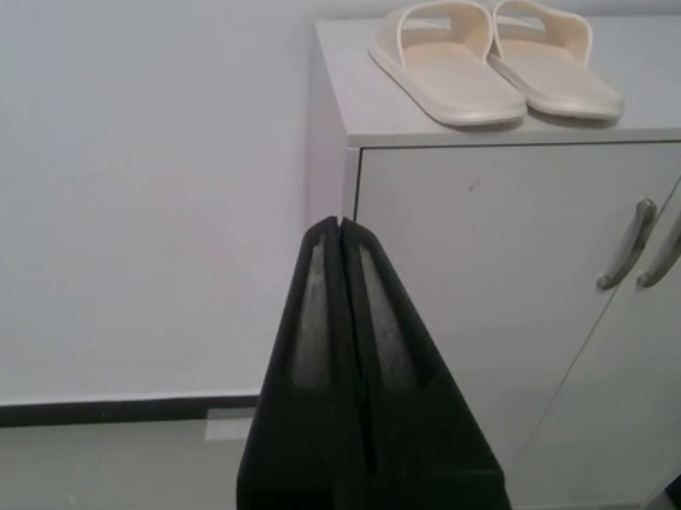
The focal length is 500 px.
Q: Which has more distance from the camera: the surface at (143, 363) or the surface at (566, 71)?
A: The surface at (143, 363).
Q: The surface at (429, 103) vs the surface at (572, 283), which is nearer the lens?
A: The surface at (429, 103).
Q: Which is closest to the camera between the surface at (418, 186) and the surface at (488, 354)?
A: The surface at (418, 186).
